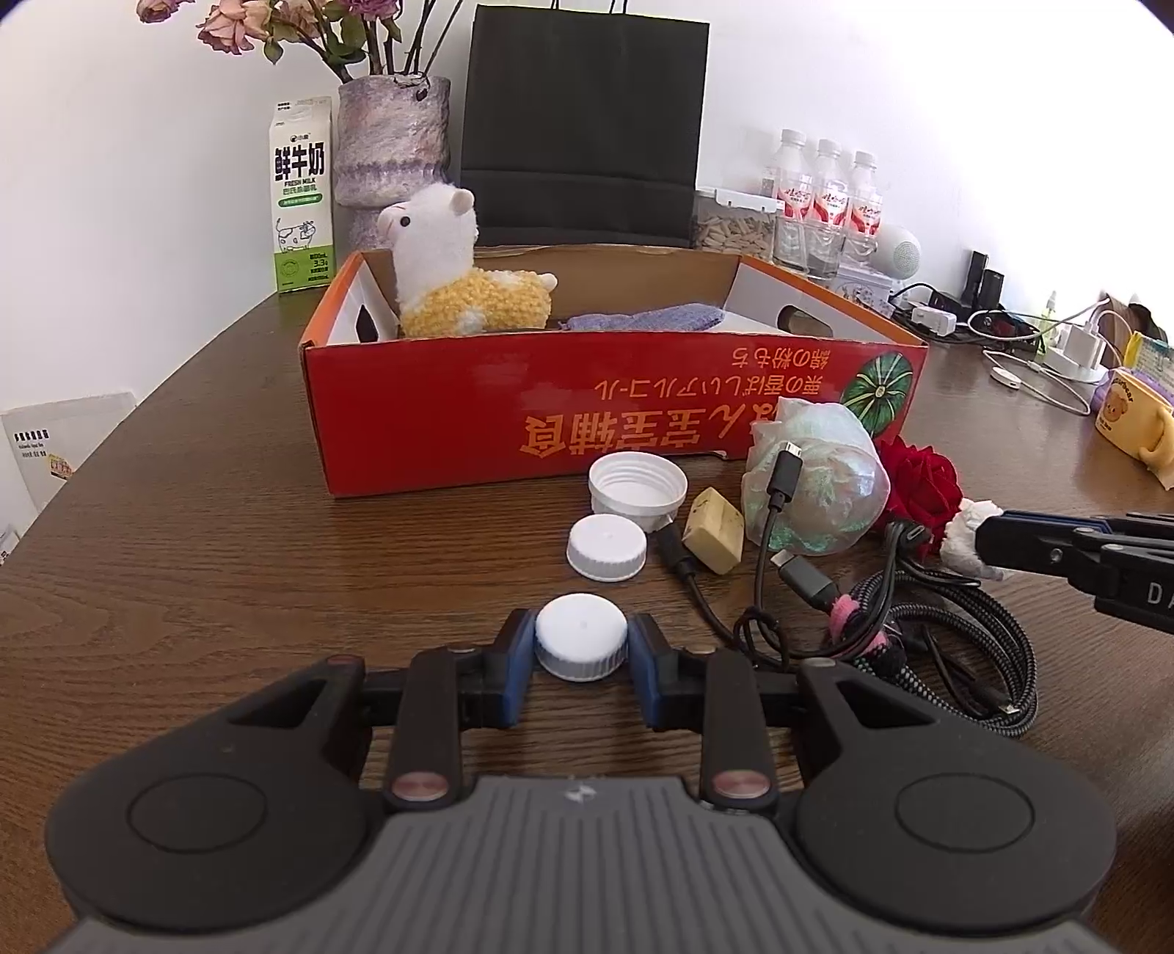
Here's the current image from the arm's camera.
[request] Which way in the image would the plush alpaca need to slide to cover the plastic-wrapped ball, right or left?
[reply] right
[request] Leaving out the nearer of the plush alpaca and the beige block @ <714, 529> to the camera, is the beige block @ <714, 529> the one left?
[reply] no
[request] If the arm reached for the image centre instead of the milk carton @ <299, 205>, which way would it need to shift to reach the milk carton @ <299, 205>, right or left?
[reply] left
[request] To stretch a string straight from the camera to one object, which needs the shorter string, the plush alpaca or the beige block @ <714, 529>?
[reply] the beige block
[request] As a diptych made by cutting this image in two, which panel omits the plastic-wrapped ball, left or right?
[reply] left
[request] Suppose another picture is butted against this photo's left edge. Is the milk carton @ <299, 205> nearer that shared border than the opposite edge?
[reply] yes
